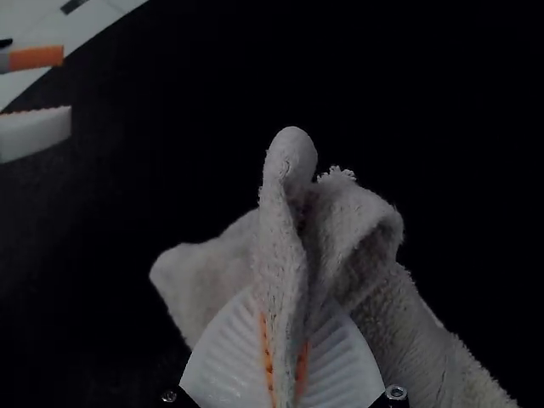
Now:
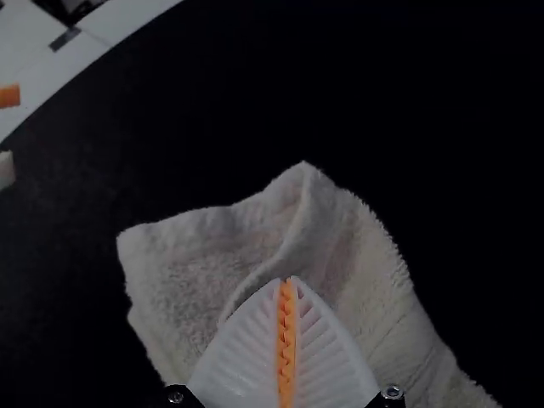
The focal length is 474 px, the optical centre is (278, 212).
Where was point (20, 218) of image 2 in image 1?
[33, 175]
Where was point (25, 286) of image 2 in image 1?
[37, 241]
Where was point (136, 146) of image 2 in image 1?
[154, 111]
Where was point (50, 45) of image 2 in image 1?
[62, 8]
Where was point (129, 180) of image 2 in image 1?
[147, 142]
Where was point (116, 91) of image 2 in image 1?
[132, 57]
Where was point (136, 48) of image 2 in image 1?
[153, 18]
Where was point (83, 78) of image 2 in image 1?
[99, 43]
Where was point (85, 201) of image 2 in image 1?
[102, 161]
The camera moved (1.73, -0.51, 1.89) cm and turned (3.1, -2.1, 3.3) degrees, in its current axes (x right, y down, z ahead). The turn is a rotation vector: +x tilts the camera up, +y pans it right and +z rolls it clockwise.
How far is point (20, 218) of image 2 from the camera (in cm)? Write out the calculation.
Same point in image 1: (33, 175)
Lens distortion: too large to triangulate
Estimated depth ≈ 31.2 cm
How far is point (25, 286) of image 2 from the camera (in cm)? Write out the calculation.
Same point in image 1: (37, 241)
Lens distortion: too large to triangulate
Estimated depth ≈ 27.2 cm
